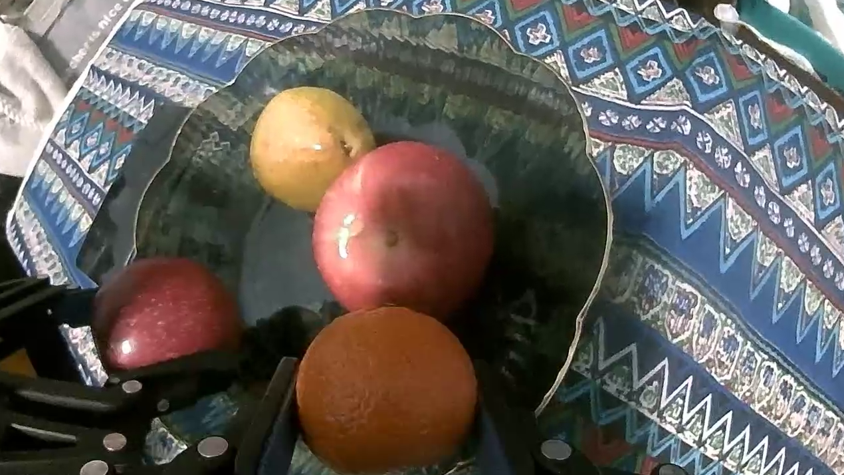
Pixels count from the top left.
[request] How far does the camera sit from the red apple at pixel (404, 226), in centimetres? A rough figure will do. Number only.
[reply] 14
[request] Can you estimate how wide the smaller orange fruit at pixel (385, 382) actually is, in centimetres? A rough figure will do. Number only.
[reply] 4
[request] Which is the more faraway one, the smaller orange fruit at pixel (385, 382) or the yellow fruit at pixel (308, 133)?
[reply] yellow fruit
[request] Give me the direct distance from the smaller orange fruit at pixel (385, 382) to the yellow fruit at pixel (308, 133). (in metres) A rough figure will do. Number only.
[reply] 0.12
